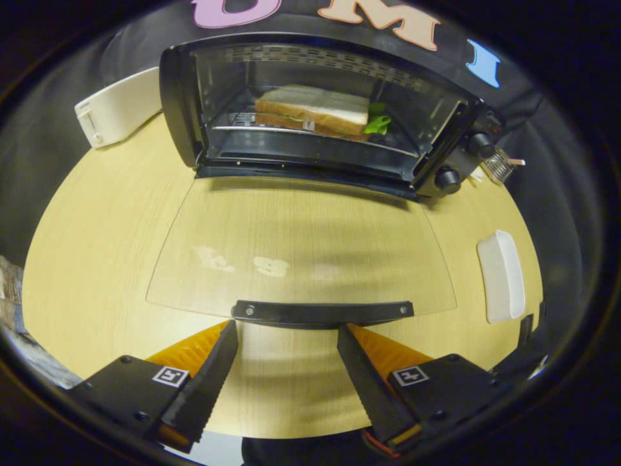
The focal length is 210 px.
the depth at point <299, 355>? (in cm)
~14.1 cm
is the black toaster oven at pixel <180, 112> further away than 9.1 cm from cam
yes
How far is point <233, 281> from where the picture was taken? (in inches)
~6.8 in
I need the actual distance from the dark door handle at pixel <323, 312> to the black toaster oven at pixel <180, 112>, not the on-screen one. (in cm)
~22.5 cm
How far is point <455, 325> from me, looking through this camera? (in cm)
~17.7 cm
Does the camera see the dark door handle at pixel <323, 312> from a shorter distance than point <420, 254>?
yes
